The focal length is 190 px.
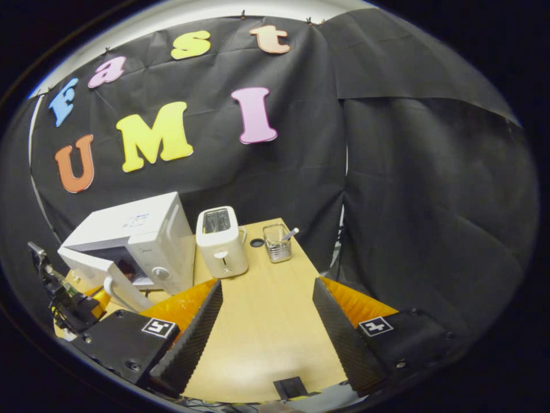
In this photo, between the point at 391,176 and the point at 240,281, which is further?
the point at 391,176

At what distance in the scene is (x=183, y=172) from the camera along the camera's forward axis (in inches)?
29.18

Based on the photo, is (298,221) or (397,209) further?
(298,221)

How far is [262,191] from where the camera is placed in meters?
0.882

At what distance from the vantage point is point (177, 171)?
2.404ft

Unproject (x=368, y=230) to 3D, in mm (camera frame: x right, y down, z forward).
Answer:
(505, 140, 880)

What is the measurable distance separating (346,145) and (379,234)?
537 millimetres

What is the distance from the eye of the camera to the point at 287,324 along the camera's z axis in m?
0.361

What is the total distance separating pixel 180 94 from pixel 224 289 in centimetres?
90.5

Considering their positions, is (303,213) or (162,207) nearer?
(162,207)

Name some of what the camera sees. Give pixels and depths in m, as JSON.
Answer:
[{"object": "food", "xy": [124, 266], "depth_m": 0.452}, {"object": "wooden table", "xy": [264, 321], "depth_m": 0.373}]

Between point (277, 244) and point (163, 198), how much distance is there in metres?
0.421

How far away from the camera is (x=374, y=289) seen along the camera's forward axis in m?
0.894

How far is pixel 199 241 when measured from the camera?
467 mm

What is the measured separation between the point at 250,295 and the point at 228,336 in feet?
0.516

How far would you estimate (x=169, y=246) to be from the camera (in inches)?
15.53

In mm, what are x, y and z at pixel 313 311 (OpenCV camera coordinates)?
(106, 305, 390)

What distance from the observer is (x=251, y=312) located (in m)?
0.401
